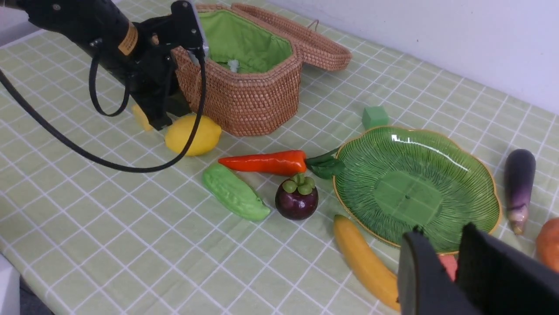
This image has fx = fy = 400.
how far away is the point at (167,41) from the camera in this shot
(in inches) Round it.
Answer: 19 in from the camera.
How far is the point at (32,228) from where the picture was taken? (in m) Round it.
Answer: Roughly 0.57 m from the viewpoint.
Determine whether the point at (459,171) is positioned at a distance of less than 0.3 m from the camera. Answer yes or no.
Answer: No
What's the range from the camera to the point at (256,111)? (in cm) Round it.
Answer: It's about 66 cm away.
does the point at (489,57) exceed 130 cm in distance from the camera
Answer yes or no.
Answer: No
